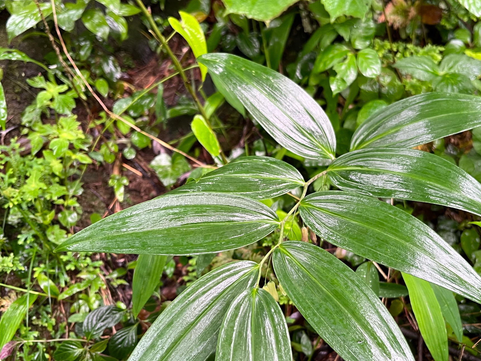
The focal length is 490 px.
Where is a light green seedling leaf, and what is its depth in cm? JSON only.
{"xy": [429, 318], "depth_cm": 37.2}
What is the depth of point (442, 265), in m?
0.284
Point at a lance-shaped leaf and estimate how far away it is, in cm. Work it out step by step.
Position in the image: (178, 227)
Edge pixels: (65, 240), (276, 216)
Span in the image = √((276 - 65)² + (240 - 216)²) = 212 px
Actual span ≈ 13.2 cm
Distance from the camera = focal length × actual span / span in the image = 490 × 13.2 / 212 = 30.5 cm
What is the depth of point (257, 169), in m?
0.356
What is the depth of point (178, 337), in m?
0.292
